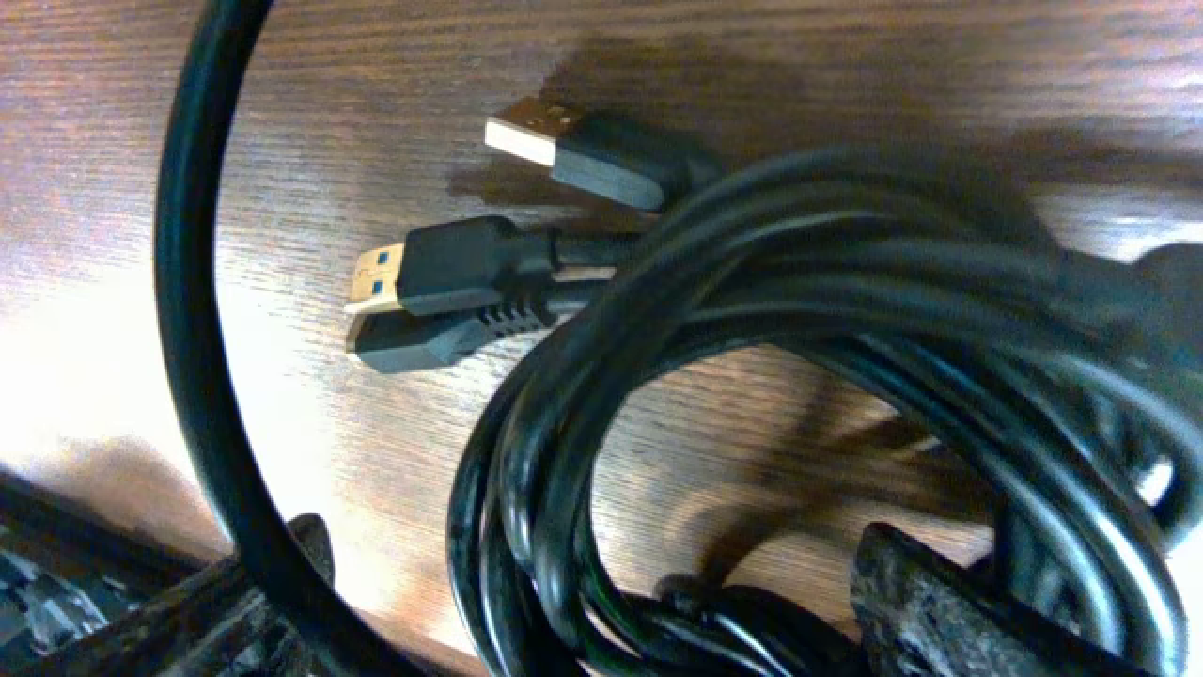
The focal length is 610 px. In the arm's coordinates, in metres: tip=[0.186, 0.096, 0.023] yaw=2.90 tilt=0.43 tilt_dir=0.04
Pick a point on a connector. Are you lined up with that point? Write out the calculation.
Connector: pixel (611, 157)
Spot straight below the gripper: (668, 425)
Gap right in the picture ≈ -0.008 m
Gap up in the picture ≈ 0.055 m
Picture right, in the arm's axes = (cos(yaw), sin(yaw)) = (cos(2.90), sin(2.90)) = (-0.971, 0.239)
Picture up, in the arm's axes = (-sin(yaw), cos(yaw)) = (-0.239, -0.971)
Move = gap right * picture right + gap up * picture up = -0.008 * (-0.971, 0.239) + 0.055 * (-0.239, -0.971) = (-0.005, -0.055) m
New position = tip + move = (0.186, 0.096) + (-0.005, -0.055) = (0.181, 0.041) m
Distance to move = sqrt((-0.005)^2 + (-0.055)^2) = 0.055 m
Lined up (within 0.02 m)? 0.055 >= 0.02, so no
